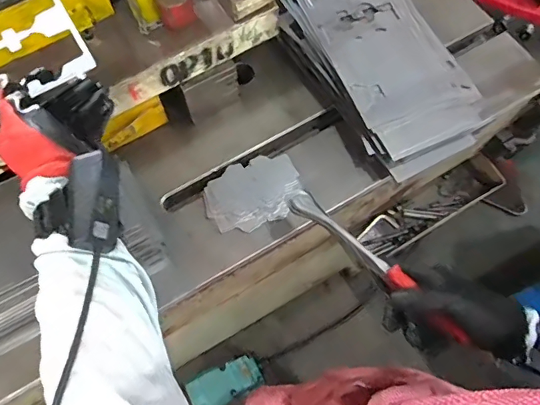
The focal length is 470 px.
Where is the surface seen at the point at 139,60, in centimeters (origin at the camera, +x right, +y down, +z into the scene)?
(-15.2, -16.5, 53.0)

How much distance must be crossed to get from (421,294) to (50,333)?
0.322m

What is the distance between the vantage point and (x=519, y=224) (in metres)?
1.711

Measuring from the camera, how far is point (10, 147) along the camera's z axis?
1.238ft

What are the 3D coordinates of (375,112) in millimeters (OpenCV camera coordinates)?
(130, -111, 573)

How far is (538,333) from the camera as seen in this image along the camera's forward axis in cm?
41.2

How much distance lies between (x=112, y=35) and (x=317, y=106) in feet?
0.940

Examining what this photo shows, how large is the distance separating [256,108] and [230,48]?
0.126 m

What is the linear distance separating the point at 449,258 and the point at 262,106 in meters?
1.252

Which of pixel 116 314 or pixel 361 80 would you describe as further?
pixel 361 80

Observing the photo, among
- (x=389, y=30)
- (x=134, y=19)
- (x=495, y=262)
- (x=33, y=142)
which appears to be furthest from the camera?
(x=495, y=262)

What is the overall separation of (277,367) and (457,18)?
1050mm

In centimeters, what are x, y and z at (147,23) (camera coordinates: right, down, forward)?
(-14.5, -21.2, 54.0)

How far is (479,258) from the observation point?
66.83 inches

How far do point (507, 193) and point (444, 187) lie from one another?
958mm

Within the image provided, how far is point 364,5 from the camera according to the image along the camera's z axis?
0.637 metres

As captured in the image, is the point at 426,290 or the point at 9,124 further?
the point at 426,290

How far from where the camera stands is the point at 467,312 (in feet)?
1.421

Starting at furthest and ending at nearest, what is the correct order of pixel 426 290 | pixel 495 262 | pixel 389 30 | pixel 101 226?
pixel 495 262 > pixel 389 30 > pixel 426 290 > pixel 101 226

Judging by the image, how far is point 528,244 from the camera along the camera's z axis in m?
1.698

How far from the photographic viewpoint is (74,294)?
325mm

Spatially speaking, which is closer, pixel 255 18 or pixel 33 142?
pixel 33 142

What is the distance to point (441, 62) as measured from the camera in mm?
611
